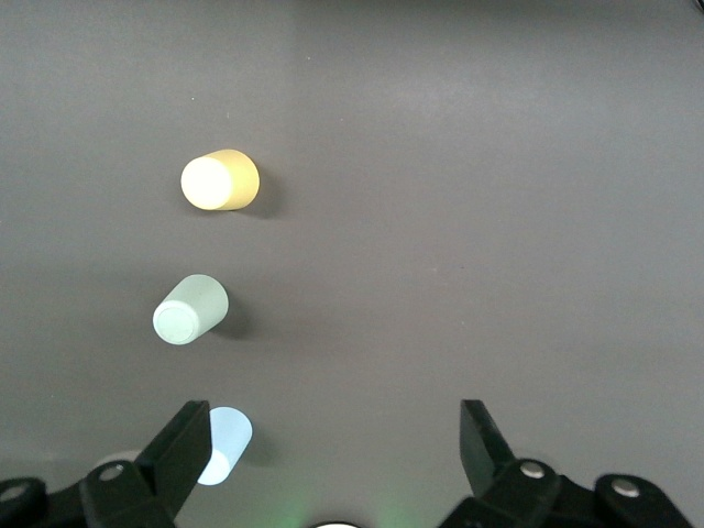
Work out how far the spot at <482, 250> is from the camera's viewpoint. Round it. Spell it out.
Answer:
twenty-two inches
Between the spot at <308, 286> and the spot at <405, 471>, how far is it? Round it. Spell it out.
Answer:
thirteen inches
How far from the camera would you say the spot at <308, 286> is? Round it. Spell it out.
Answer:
twenty-three inches
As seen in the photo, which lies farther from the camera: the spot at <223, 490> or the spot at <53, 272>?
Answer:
the spot at <223, 490>
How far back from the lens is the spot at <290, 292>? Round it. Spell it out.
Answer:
twenty-three inches
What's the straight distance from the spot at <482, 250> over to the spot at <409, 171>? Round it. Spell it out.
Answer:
six inches
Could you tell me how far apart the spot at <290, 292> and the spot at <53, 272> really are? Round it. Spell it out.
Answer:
thirteen inches
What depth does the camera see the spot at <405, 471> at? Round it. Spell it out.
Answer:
twenty-six inches
